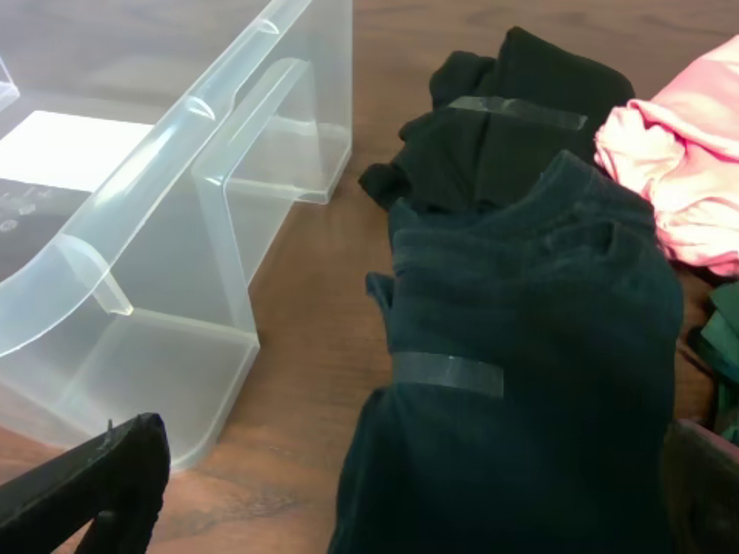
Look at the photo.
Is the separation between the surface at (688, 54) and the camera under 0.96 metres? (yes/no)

yes

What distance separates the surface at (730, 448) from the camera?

7.4 centimetres

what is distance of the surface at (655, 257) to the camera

21.8 centimetres

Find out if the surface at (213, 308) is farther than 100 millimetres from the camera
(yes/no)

yes

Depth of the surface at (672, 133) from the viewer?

26.3 centimetres

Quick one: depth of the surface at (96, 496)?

7.9 centimetres

